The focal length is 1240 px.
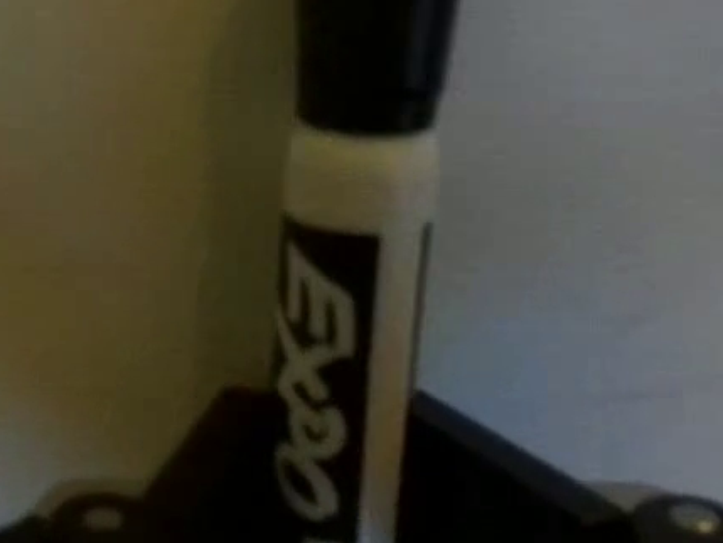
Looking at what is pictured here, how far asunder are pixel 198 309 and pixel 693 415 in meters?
0.07

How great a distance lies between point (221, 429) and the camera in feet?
0.48

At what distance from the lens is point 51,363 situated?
0.16m

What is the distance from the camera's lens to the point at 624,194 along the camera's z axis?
0.16 meters

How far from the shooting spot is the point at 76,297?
154 millimetres

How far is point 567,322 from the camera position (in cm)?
16.9

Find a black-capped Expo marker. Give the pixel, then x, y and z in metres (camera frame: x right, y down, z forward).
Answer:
[359,176], at (-0.001, -0.010, 0.136)

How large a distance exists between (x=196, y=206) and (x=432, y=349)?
3.7 cm

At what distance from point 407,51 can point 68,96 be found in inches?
1.60

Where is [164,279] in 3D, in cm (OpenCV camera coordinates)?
(-2.5, 0.1, 15.6)

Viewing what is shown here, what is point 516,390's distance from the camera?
17.2cm

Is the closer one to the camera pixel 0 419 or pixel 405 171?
pixel 405 171

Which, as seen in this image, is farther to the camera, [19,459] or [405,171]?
[19,459]

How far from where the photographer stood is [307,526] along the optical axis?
0.492ft

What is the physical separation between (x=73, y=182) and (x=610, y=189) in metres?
0.07

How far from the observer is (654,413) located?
0.581 feet

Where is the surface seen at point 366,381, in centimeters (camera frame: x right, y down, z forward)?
(0.0, 1.3, 14.4)
